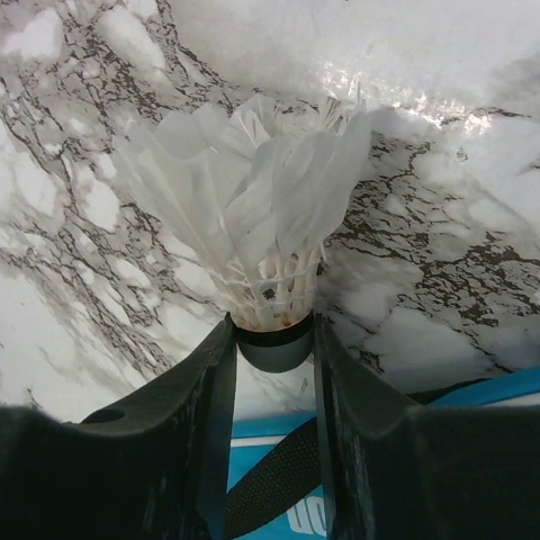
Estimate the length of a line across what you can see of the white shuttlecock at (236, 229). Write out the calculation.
True span ~ 6.3 cm
Endpoints: (231, 314), (244, 104)
Span in the image = sqrt((244 - 231)**2 + (314 - 104)**2) = 210 px
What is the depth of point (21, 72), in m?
0.192
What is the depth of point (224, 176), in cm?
10.6
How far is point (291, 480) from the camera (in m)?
0.151
